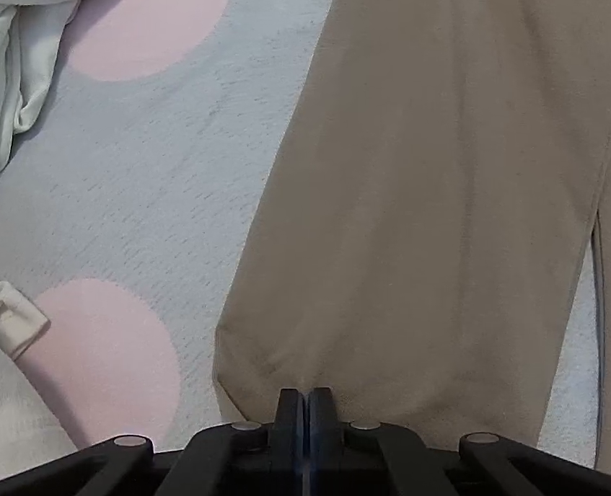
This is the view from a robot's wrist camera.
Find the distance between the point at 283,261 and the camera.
170 millimeters
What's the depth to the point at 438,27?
181 millimeters
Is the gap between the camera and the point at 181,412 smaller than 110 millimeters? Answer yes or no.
no
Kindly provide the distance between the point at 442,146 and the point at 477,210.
24 millimeters
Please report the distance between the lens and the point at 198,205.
185 millimeters
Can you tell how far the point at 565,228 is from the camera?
165 millimeters
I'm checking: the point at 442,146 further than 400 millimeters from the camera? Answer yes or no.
no
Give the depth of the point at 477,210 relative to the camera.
166 millimeters
